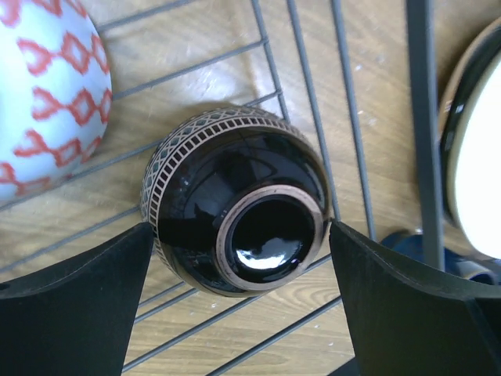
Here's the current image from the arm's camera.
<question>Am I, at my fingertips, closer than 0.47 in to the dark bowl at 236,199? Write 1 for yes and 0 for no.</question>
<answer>0</answer>
